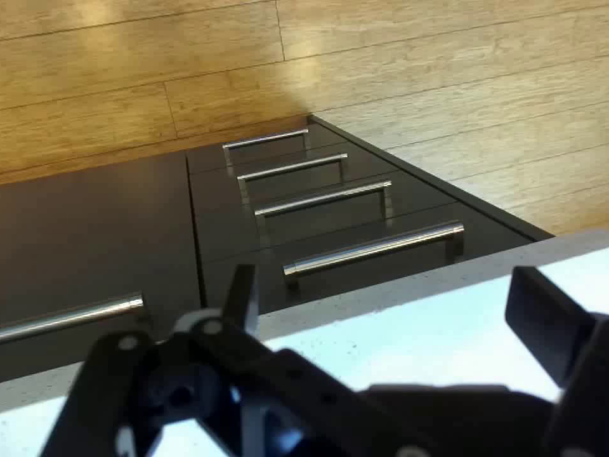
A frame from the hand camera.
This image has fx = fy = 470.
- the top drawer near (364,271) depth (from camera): 17 in.
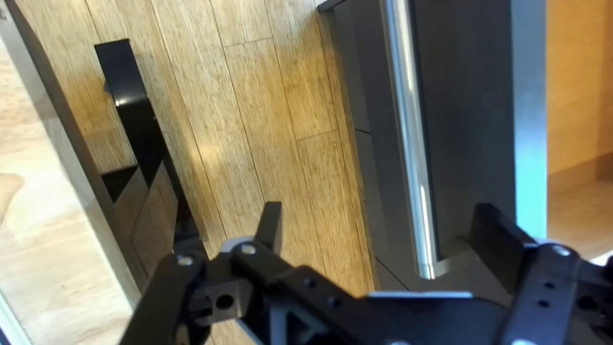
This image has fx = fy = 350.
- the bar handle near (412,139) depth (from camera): 8 in.
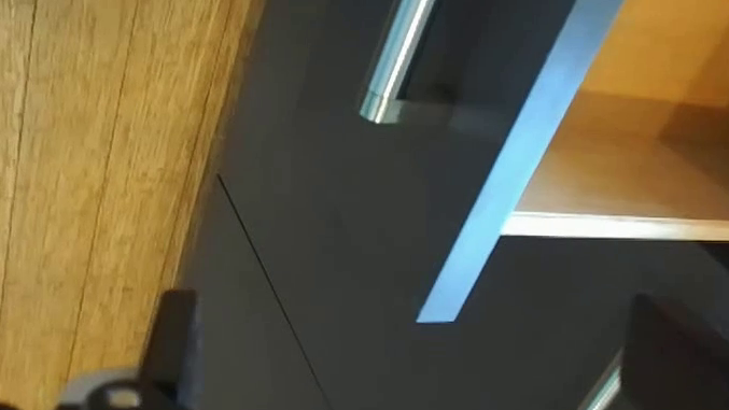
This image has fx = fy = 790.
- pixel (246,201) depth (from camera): 43 in.
